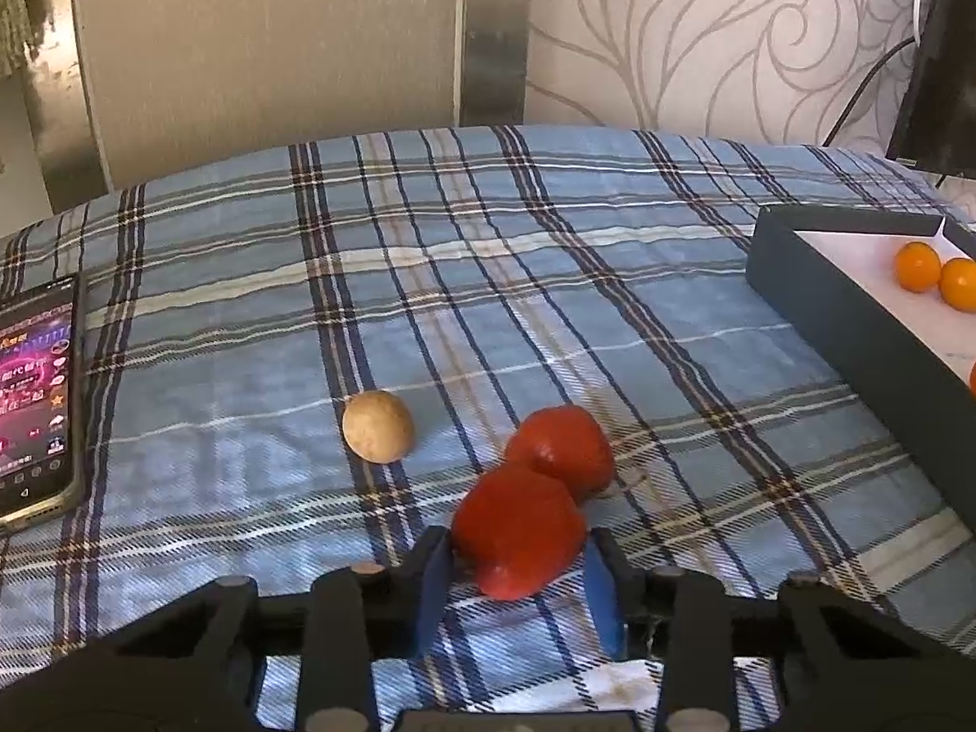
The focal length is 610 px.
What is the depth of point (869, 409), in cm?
23.2
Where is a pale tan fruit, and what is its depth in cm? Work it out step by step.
Location: (377, 427)
Edges: (341, 427), (414, 427)
Apparent size = 414 − 341 = 73 px
True size ≈ 2.3 cm
Distance from the camera = focal length × true size ÷ apparent size = 610 × 2.3 ÷ 73 = 19.2 cm
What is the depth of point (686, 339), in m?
0.257
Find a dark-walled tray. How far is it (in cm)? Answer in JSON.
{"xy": [873, 354], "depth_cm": 22.3}
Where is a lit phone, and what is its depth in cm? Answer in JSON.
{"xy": [9, 411], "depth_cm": 18.5}
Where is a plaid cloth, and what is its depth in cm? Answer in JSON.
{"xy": [439, 280], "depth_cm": 27.5}
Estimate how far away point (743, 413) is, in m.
0.225
